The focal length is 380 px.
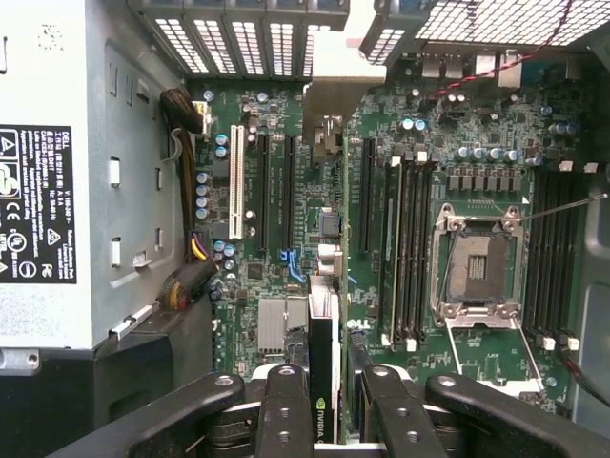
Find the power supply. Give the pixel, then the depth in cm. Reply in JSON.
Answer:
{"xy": [43, 182], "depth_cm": 15.1}

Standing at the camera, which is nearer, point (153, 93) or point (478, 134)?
point (153, 93)

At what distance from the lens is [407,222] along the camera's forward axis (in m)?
0.30

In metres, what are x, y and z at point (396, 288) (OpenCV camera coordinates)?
(0.076, 0.045, 0.306)

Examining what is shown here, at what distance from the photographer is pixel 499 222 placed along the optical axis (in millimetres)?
306

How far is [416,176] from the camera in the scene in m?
0.30

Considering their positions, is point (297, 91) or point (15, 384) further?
point (297, 91)

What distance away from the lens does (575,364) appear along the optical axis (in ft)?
0.96

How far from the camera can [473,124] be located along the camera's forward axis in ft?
0.99

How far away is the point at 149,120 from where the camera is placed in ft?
0.72

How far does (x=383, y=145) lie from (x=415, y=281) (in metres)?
0.11

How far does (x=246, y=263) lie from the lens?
302 millimetres

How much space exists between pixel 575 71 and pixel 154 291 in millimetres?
338

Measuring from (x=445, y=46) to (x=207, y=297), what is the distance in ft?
0.82

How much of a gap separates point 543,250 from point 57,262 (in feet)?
1.11

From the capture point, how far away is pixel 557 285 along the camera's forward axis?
312 millimetres

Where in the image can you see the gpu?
(323, 382)

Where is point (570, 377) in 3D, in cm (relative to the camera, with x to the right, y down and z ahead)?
(23.1, 12.4, 32.2)

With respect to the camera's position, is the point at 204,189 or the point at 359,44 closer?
the point at 359,44
